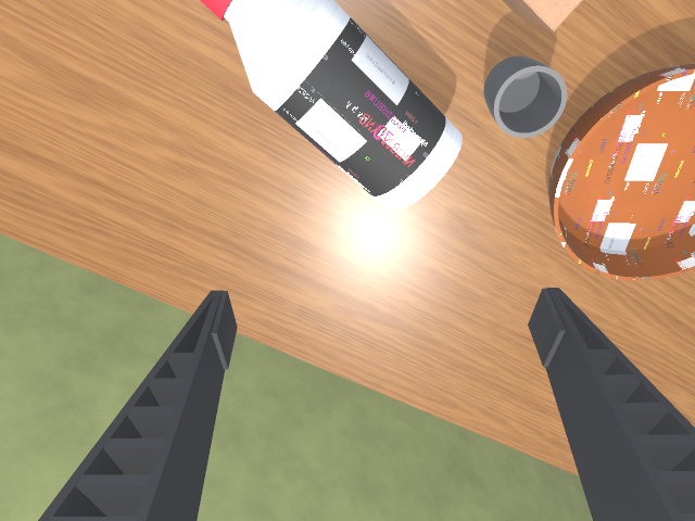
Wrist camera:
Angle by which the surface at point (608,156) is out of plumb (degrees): 90
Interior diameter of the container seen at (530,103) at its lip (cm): 3.4
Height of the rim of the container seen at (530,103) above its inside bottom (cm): 3.4
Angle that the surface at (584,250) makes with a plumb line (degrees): 13
